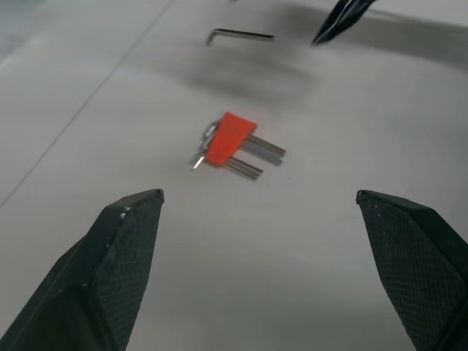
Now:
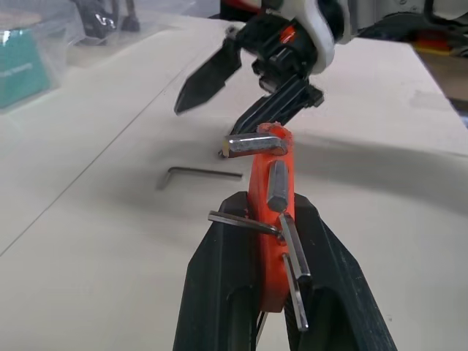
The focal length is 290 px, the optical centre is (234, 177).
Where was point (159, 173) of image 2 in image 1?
[207, 35]
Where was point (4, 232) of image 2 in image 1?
[100, 72]
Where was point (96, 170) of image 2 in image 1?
[157, 32]
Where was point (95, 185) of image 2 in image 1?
[158, 43]
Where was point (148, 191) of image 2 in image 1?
[199, 47]
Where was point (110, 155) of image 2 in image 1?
[166, 21]
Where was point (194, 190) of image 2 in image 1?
[236, 48]
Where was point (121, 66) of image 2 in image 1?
out of view
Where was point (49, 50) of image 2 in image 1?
out of view
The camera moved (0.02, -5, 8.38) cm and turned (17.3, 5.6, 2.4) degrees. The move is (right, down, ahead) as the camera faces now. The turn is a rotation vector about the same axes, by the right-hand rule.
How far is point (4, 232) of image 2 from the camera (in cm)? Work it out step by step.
Match in image 1: (100, 72)
Lens distortion: too large to triangulate
Depth by eye ≈ 19.9 cm
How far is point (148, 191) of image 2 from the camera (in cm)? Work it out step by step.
Match in image 1: (199, 47)
Lens distortion: small
With the camera's turn undone = (199, 47) rotated by (-17.3, -5.6, -2.4) degrees = (170, 143)
Parallax in y = 143 − 191 = -48 px
Pixels from centre = 143 − 177 = -34 px
Depth = (focal length × move down − pixels from centre × move ahead) ÷ parallax = (290 × (-5) − (-34) × 8.38) ÷ (-48) = (-1450 − (-284.92)) ÷ (-48) = -1165.08 ÷ (-48) = 24.3 cm
